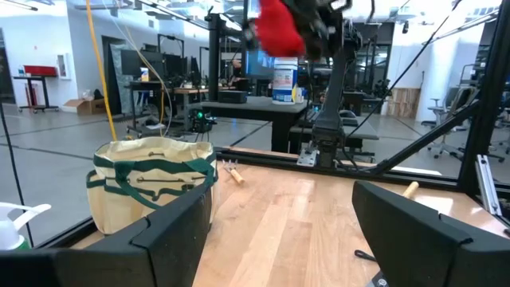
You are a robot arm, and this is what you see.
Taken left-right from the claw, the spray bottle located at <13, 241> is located 20.9 cm left.
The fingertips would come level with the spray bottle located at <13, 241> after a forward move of 7.2 cm.
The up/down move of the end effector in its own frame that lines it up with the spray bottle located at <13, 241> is 8.9 cm down.
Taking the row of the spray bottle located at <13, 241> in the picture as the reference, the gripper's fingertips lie above it.
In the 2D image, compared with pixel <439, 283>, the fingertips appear higher.
